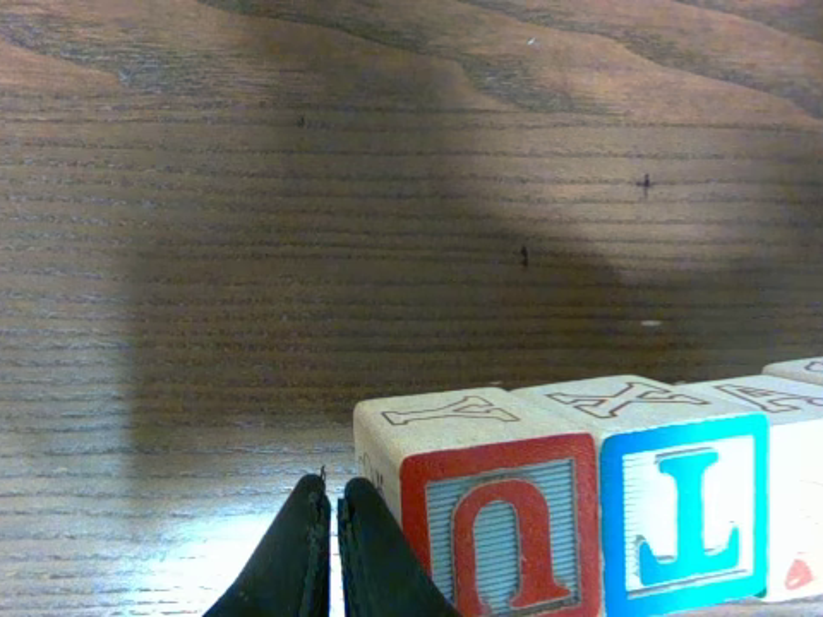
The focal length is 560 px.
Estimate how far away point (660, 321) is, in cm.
14.1
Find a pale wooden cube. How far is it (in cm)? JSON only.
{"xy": [480, 468], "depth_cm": 7.6}
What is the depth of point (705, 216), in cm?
14.3
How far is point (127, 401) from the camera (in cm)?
12.2
